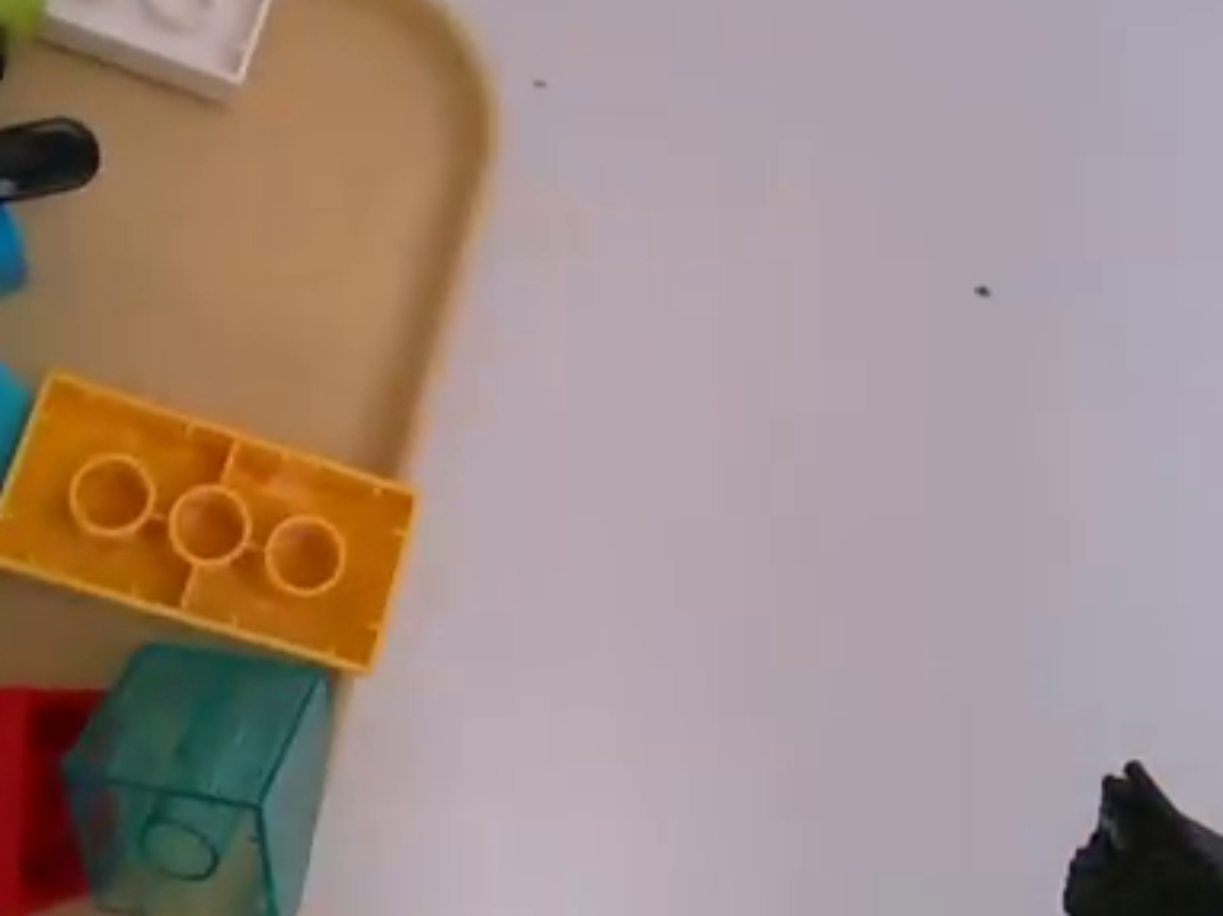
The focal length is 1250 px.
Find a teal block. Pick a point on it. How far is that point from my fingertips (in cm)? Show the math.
Where the fingertips would meet: pixel (445, 876), depth ~ 9.5 cm
Teal block: pixel (196, 777), depth ~ 18.5 cm
Ahead = object depth - fingertip depth = 18.5 - 9.5 = 9.0 cm
Right of the fingertips ~ -3.7 cm
Down from the fingertips ~ 1.8 cm
Total distance = sqrt(ahead**2 + right**2 + down**2) = sqrt(9.0**2 + (-3.7)**2 + 1.8**2) = 9.9 cm
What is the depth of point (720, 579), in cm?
24.7
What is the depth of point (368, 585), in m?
0.206
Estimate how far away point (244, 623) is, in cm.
20.1
